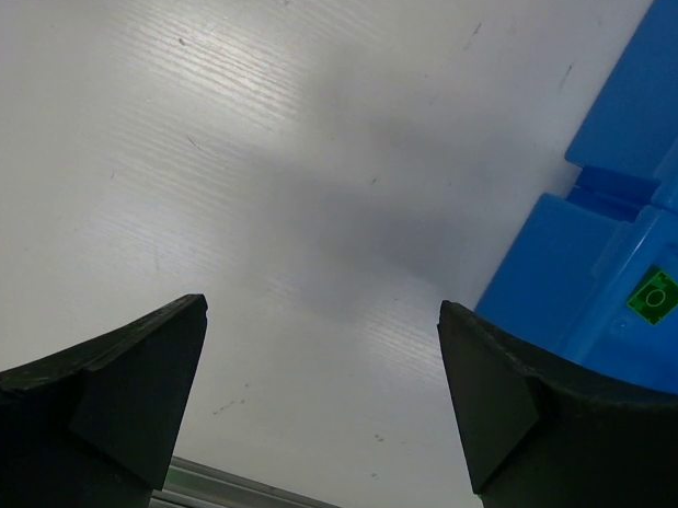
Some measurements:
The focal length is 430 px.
**how far between the bin located at <600, 266> and the spot at <490, 257>
In cm, please. No need to be exact. Write numbers in words.**
eleven centimetres

**I'd like the distance from the camera to the spot at <605, 201>. In cm, please. No need to be exact. Write numbers in words.**
twenty-five centimetres

**The spot at <308, 324> is how far from the spot at <8, 139> in cm? No need to be exact. Write numbers in words.**
twenty-three centimetres

**In terms of depth, which comes first from the camera: the bin located at <600, 266> or the spot at <308, 324>?**
the bin located at <600, 266>

**I need to know which of the spot at <364, 43> and the spot at <490, 257> is farther from the camera.**
the spot at <490, 257>

**Could you work out the distance between the spot at <398, 304> and the spot at <364, 43> in cm? No need to be exact. Write numbers in words.**
seventeen centimetres

**I want to know how far the spot at <220, 114> is from the spot at <605, 201>. In cm, please. No need to be exact. Write numbers in words.**
twenty-three centimetres

